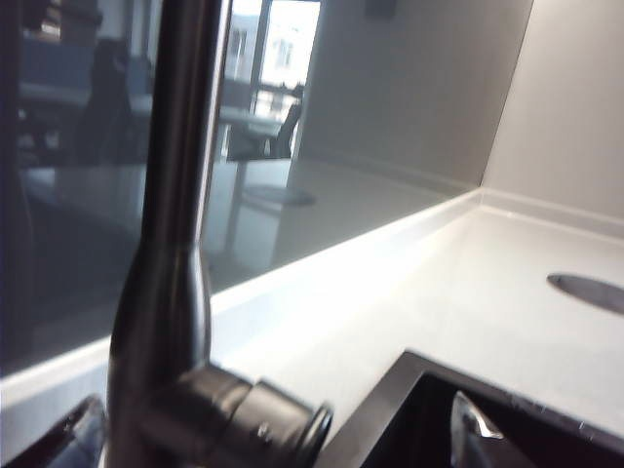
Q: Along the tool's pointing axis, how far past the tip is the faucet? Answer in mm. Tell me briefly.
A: Looks like 52 millimeters.
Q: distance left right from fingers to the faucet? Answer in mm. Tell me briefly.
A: 45 millimeters left to line up with the faucet.
